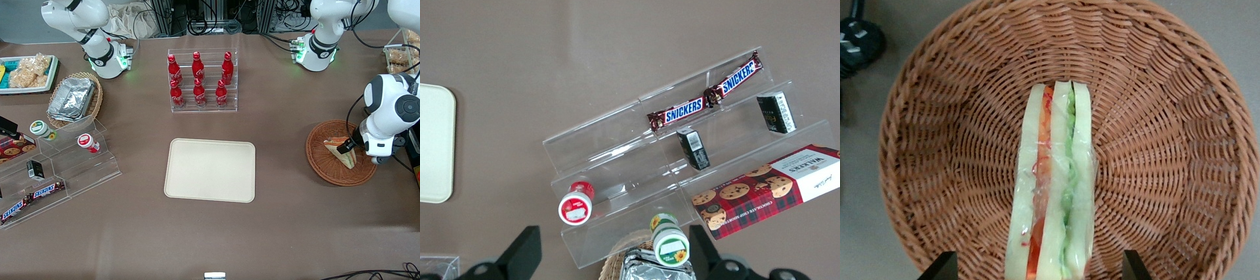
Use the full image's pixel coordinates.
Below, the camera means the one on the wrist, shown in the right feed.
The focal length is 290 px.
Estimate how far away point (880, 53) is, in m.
0.263
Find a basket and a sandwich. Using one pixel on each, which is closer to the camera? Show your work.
Basket: pixel (1197, 137), depth ≈ 23.9 cm
Sandwich: pixel (1052, 192), depth ≈ 17.2 cm
Comparison: 17.2 < 23.9
Answer: sandwich
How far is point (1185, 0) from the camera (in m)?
0.238
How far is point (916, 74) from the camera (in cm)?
21.2
